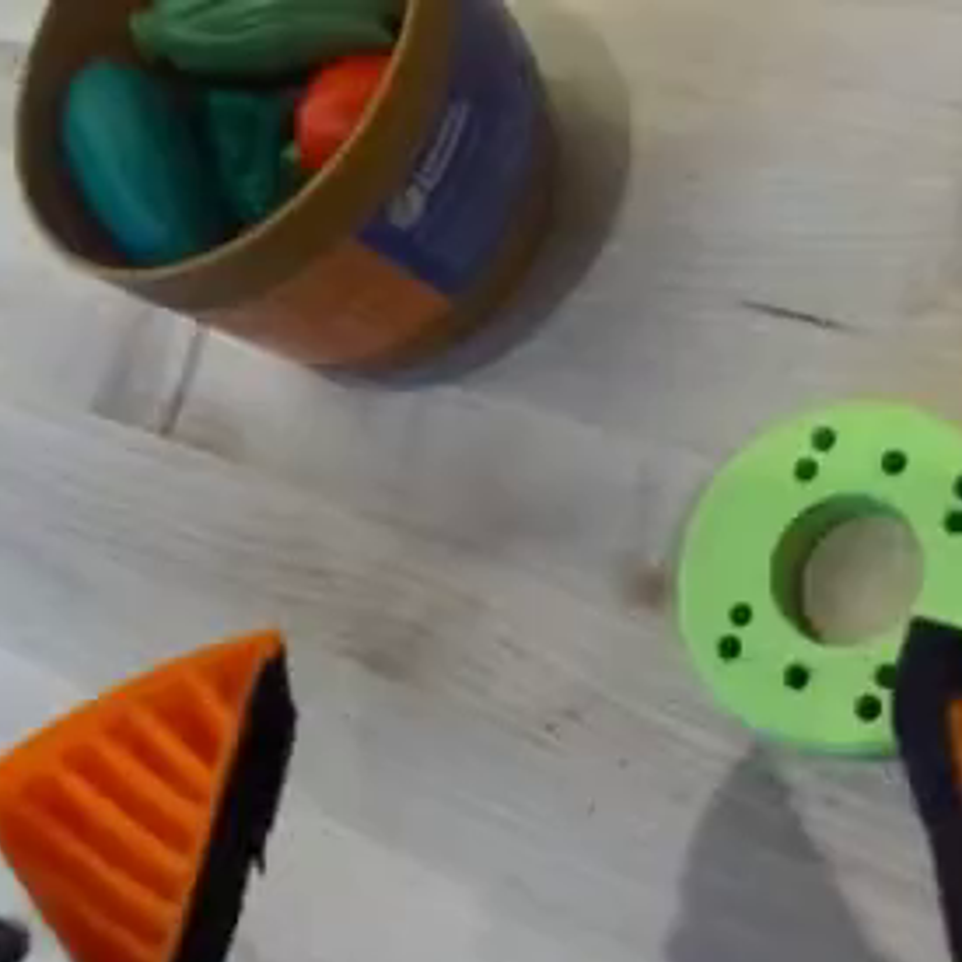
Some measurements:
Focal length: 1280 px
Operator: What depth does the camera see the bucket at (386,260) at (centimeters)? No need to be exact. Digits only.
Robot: 34
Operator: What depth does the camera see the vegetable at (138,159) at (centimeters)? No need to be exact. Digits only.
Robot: 34
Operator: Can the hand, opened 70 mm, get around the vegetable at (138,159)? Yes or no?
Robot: Yes
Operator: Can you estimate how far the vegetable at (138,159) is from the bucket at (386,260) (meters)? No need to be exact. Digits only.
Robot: 0.07
